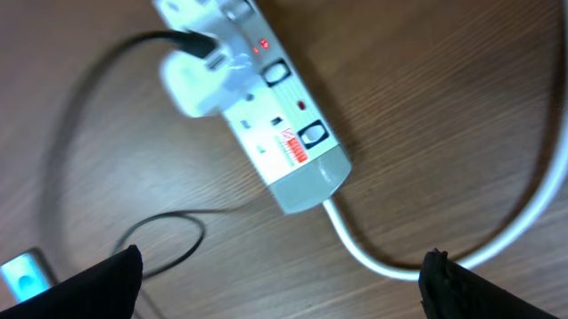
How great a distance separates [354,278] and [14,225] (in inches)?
16.38

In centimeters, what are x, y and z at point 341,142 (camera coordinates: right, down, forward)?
(4.7, -1.4, 23.9)

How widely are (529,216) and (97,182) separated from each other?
39.7 centimetres

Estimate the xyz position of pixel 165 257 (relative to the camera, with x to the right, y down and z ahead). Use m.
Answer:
(-0.127, 0.105, 0.307)

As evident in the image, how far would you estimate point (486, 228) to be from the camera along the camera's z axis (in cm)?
22.3

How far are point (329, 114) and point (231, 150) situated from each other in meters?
0.09

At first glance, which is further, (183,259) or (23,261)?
(23,261)

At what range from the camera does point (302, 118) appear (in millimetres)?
222

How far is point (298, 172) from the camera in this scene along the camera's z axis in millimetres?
226

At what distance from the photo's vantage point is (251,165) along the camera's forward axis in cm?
26.3

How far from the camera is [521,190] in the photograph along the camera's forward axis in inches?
8.36

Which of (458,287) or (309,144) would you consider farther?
(309,144)

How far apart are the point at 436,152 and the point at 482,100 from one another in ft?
0.16

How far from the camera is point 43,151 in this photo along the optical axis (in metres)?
0.32

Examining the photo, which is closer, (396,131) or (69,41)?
(396,131)

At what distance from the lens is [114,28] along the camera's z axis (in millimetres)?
273

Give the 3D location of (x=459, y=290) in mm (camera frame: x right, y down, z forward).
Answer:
(46, 34, 75)

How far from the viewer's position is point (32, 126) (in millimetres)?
322

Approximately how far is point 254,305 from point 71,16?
1.120ft

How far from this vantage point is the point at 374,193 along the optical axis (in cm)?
24.0

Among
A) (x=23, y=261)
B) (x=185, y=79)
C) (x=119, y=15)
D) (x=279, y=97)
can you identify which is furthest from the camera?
(x=23, y=261)

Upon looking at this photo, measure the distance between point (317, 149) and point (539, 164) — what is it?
159 millimetres

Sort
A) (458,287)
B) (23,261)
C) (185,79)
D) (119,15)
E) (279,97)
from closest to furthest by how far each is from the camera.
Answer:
(458,287) < (185,79) < (279,97) < (119,15) < (23,261)
